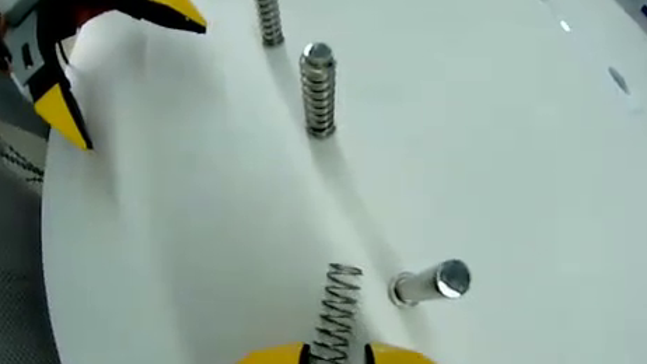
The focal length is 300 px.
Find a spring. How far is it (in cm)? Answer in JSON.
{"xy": [334, 324], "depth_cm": 12.5}
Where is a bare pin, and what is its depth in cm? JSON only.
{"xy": [430, 284], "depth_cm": 8.2}
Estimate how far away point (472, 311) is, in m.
0.13
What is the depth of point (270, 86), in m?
0.17
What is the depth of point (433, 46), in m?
0.19
